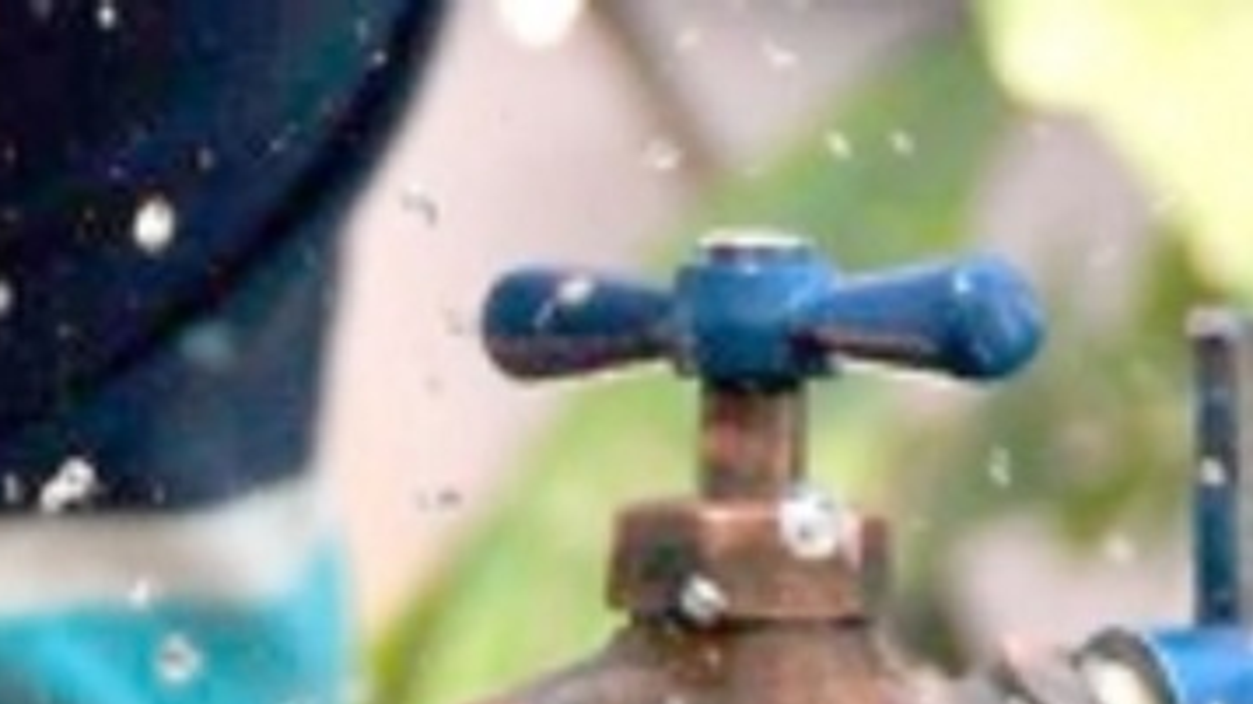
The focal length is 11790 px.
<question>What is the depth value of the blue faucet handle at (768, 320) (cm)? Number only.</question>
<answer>114</answer>
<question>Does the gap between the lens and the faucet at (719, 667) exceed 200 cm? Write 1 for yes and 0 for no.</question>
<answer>0</answer>
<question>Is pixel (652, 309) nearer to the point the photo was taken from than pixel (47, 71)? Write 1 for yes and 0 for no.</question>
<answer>1</answer>
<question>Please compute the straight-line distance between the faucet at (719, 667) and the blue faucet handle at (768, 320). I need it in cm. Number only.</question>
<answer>3</answer>
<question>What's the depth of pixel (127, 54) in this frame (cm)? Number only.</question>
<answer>143</answer>
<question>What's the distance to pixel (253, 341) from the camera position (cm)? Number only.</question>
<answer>145</answer>
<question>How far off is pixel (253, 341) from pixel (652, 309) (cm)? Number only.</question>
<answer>30</answer>
